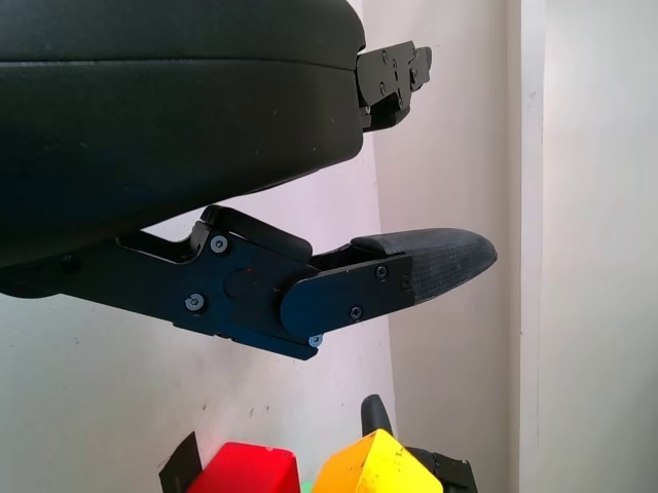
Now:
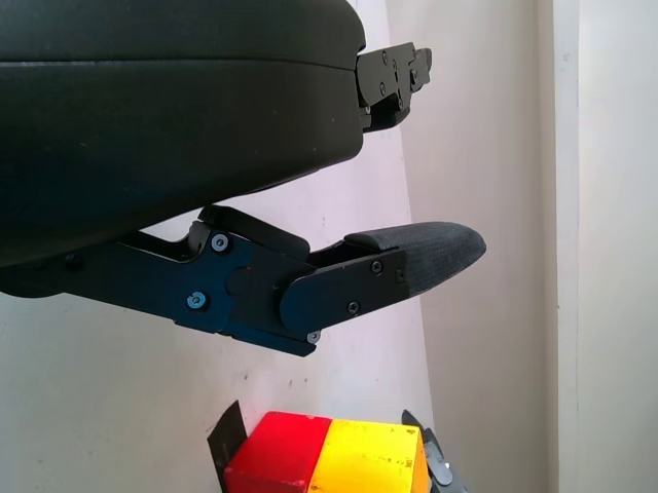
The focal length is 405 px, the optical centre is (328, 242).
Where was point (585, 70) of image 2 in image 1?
[549, 108]
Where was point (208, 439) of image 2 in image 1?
[159, 473]
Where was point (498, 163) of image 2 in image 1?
[466, 192]
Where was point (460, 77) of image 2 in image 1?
[432, 107]
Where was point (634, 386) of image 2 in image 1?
[591, 412]
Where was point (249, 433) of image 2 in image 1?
[204, 466]
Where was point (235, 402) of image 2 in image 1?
[192, 433]
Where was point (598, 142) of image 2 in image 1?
[561, 176]
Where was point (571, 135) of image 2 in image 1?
[535, 169]
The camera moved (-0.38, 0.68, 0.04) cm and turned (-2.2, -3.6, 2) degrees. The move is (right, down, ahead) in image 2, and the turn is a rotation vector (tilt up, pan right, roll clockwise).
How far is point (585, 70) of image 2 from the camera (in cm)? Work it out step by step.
Match in image 1: (549, 108)
Lens distortion: small
With the camera's turn undone = (549, 108) rotated by (2.2, 3.6, -2) degrees = (581, 77)
Disparity in y = 77 − 70 = 7 px, too small to triangulate
Estimated depth ≈ 37.7 cm
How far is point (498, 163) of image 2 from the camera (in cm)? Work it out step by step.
Match in image 1: (466, 192)
Lens distortion: small
With the camera's turn undone = (466, 192) rotated by (2.2, 3.6, -2) degrees = (494, 169)
Disparity in y = 169 − 163 = 6 px, too small to triangulate
Estimated depth ≈ 40.9 cm
